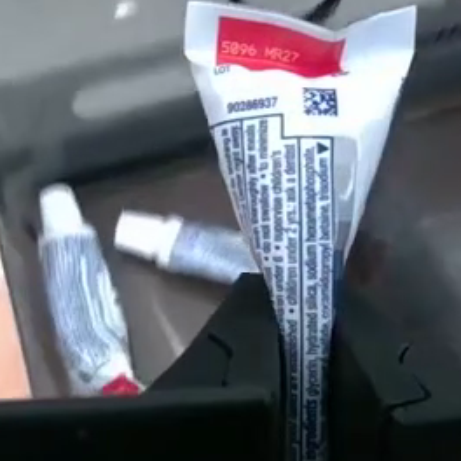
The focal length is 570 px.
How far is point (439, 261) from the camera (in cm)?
27.7
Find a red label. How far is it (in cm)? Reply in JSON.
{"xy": [257, 44], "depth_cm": 9.4}
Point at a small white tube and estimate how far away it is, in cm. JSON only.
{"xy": [198, 250], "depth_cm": 24.7}
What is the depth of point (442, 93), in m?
0.30
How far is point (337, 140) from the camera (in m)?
0.08
